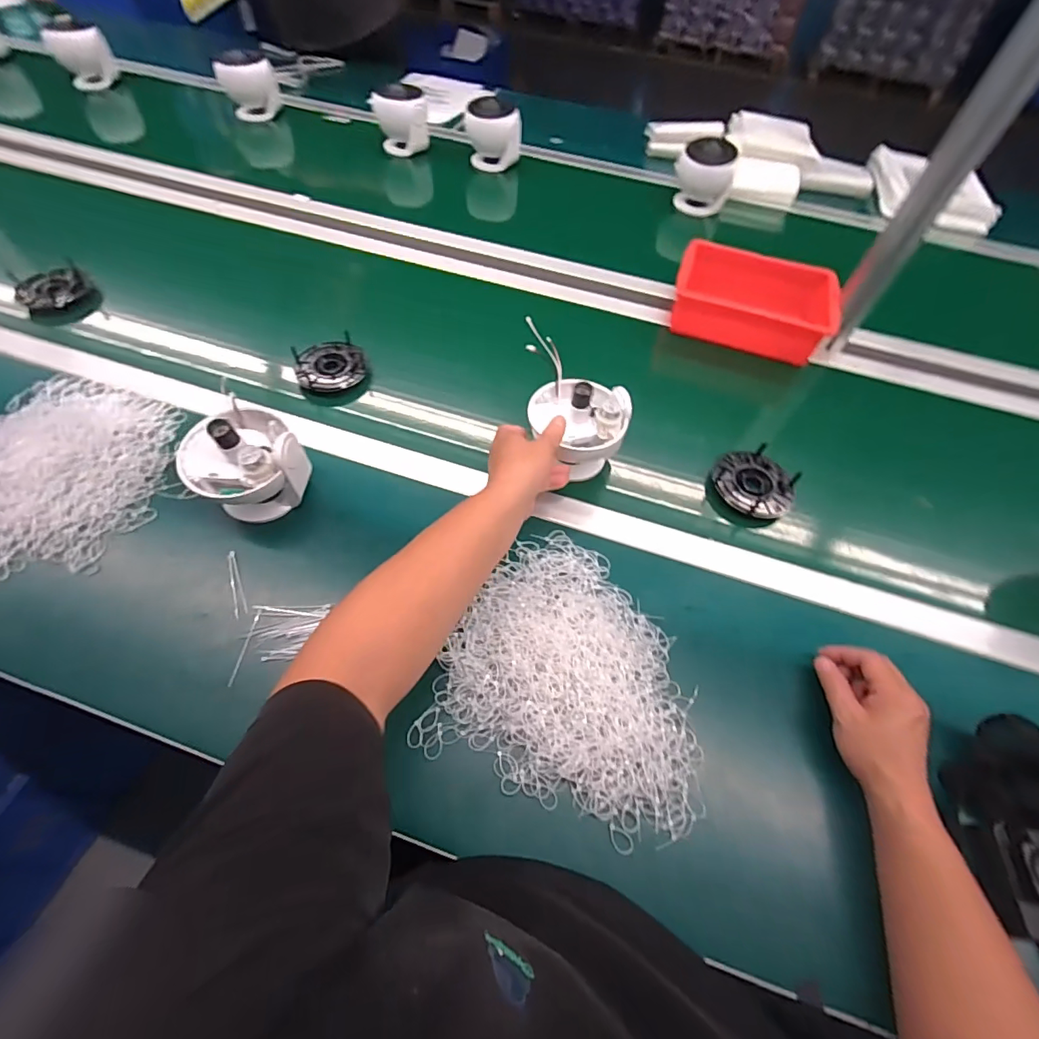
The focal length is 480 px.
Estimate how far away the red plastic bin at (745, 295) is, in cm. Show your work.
Opposite edges: (675, 284), (840, 323)
Actual size: about 28.3 cm
Size in pixels = sqrt((840 - 675)^2 + (323 - 284)^2) = 170 px
Depth = focal length * actual size / size in pixels = 480 * 28.3 / 170 = 79.9 cm
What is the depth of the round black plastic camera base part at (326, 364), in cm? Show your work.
Opposite edges: (296, 378), (366, 357)
Actual size: about 10.6 cm
Size in pixels = sqrt((366 - 296)^2 + (378 - 357)^2) = 73 px
Depth = focal length * actual size / size in pixels = 480 * 10.6 / 73 = 69.7 cm
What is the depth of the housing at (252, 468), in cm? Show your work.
Opposite edges: (189, 430), (303, 500)
Actual size: about 15.3 cm
Size in pixels = sqrt((303 - 189)^2 + (500 - 430)^2) = 134 px
Depth = focal length * actual size / size in pixels = 480 * 15.3 / 134 = 54.8 cm
